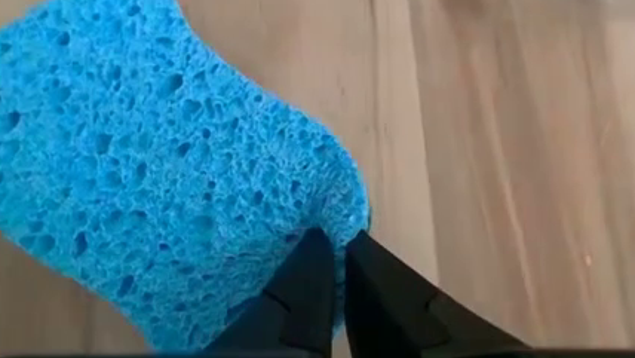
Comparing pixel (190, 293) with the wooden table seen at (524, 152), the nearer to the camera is pixel (190, 293).
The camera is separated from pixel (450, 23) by 14.2 centimetres.
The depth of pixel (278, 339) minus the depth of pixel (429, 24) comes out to -8.1 centimetres.
